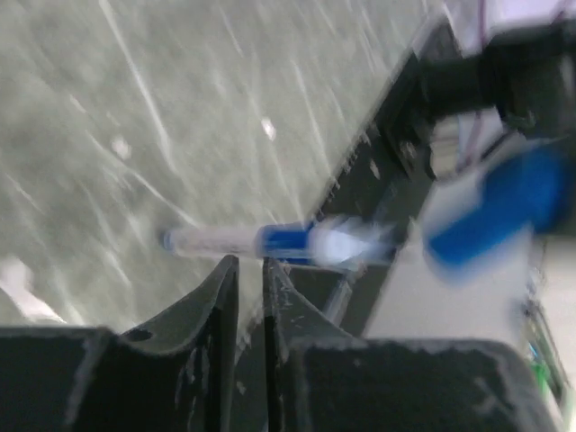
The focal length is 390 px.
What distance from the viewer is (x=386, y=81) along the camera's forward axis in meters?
0.38

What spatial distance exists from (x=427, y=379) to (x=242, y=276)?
229 mm

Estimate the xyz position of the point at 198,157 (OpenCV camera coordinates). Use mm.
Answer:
(-54, -35, 233)

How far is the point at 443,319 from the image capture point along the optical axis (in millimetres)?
457

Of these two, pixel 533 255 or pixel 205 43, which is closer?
pixel 205 43

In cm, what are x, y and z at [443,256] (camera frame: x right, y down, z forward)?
(3.9, 1.0, 10.1)

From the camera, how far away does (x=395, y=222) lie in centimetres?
38.1

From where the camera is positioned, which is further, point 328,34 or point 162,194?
point 328,34

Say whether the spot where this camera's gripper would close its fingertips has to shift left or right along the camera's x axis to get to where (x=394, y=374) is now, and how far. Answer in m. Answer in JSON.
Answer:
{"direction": "right", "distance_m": 0.023}

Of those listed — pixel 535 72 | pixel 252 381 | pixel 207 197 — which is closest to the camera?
pixel 207 197

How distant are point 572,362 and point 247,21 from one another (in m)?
2.07

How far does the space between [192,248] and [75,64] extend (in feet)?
0.36

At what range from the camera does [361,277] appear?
34.1 centimetres

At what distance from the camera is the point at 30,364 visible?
3.1cm

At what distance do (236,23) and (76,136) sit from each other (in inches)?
5.18

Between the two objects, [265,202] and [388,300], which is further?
[388,300]

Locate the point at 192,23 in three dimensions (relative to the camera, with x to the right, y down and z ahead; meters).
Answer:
(-0.058, -0.116, 0.231)

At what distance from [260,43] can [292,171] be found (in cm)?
9.2

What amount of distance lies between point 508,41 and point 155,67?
0.941ft

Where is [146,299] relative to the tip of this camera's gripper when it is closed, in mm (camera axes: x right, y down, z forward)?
(-64, 27, 61)

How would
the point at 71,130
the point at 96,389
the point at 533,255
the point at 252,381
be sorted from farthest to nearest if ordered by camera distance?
1. the point at 533,255
2. the point at 252,381
3. the point at 71,130
4. the point at 96,389

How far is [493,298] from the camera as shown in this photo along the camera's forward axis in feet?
1.89

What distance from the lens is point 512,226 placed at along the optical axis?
0.09 m

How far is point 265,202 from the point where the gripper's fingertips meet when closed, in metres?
0.13

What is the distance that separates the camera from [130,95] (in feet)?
0.67

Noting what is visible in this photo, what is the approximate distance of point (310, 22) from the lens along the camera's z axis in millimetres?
305

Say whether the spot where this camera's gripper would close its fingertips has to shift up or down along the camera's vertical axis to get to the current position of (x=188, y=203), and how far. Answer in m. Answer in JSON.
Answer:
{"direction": "up", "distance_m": 0.026}
